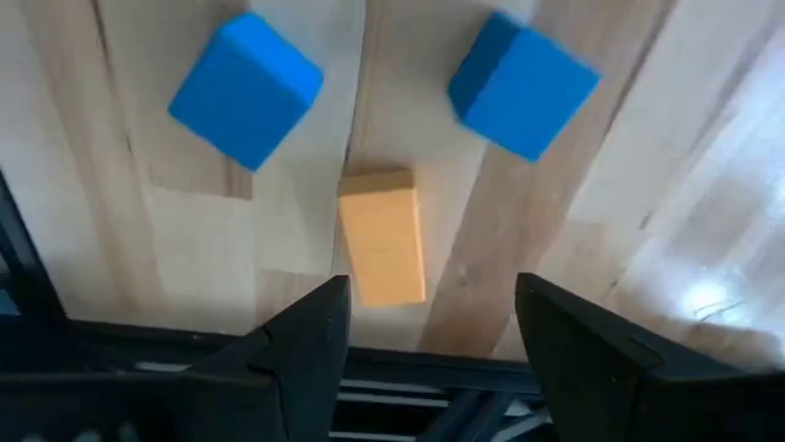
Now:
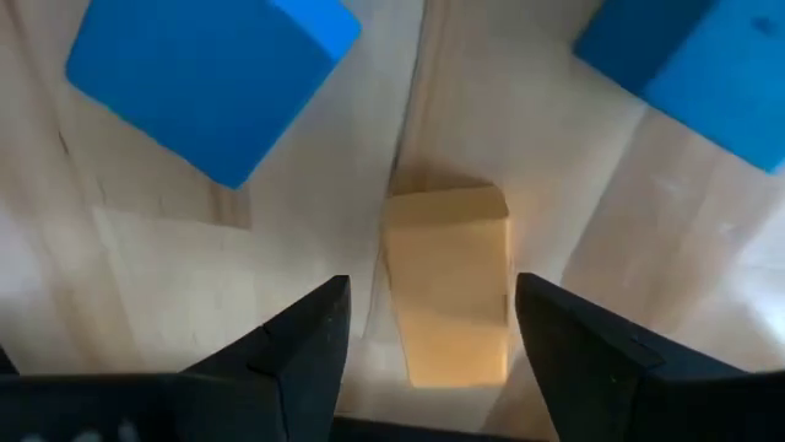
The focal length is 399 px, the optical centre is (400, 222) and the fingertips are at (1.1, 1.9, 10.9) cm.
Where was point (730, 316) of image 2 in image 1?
[571, 254]
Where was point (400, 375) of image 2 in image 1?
[354, 299]
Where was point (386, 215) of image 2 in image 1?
[341, 190]
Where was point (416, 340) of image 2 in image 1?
[364, 275]
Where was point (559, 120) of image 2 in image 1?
[445, 129]
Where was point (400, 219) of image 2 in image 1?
[349, 190]
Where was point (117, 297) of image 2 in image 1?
[153, 253]
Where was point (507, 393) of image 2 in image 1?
[432, 317]
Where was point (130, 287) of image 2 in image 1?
[164, 246]
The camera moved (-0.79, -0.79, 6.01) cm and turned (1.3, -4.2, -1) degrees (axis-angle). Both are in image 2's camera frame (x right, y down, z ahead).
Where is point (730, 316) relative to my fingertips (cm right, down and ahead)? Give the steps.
In image 1: (571, 254)
Lens distortion: small
Without the rotation = (571, 254) rotated by (-1.3, 4.2, 1) degrees = (607, 268)
Shift in x = 607 - 730 = -123 px
Pixels from centre = 607 - 400 = 207 px
Depth = (focal length * move right - pixels from centre * move ahead) / shift = (399 * (-0.79) - 207 * 6.01) / (-123) = (-315.21 - 1244.07) / (-123) = -1559.28 / (-123) = 12.7 cm
Right of the camera = (x - centre x) * depth / focal length = (730 - 400) * 12.7 / 399 = 10.5 cm
Down from the camera = (y - centre y) * depth / focal length = (316 - 222) * 12.7 / 399 = 3.0 cm
From the fingertips = (right, down, depth) - fingertips = (10.5, 3.0, 12.7) - (1.1, 1.9, 10.9) = (9.4, 1.1, 1.8) cm
Would the fingertips close on that exact spot? no
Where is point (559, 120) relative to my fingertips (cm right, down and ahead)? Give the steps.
In image 1: (445, 129)
Lens distortion: small
Without the rotation = (445, 129) rotated by (-1.3, 4.2, 1) degrees = (476, 139)
Shift in x = 476 - 559 = -83 px
Pixels from centre = 476 - 400 = 76 px
Depth = (focal length * move right - pixels from centre * move ahead) / shift = (399 * (-0.79) - 76 * 6.01) / (-83) = (-315.21 - 456.76) / (-83) = -771.97 / (-83) = 9.3 cm
Right of the camera = (x - centre x) * depth / focal length = (559 - 400) * 9.3 / 399 = 3.7 cm
Down from the camera = (y - centre y) * depth / focal length = (120 - 222) * 9.3 / 399 = -2.4 cm
From the fingertips = (right, down, depth) - fingertips = (3.7, -2.4, 9.3) - (1.1, 1.9, 10.9) = (2.6, -4.3, -1.6) cm
Would the fingertips close on that exact spot? no
